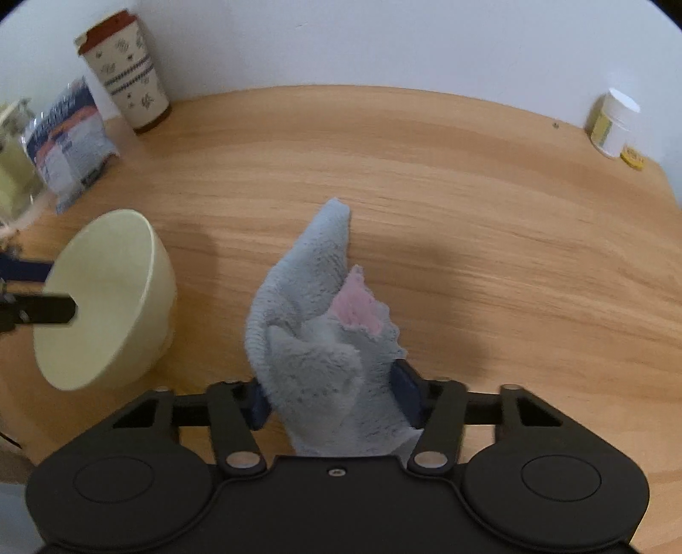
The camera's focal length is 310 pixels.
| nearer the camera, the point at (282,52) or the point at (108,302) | point at (108,302) |
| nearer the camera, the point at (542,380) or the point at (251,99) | point at (542,380) |
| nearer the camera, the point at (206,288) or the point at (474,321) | point at (474,321) |
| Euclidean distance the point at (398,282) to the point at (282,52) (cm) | 29.6 |
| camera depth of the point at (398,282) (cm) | 18.2 |
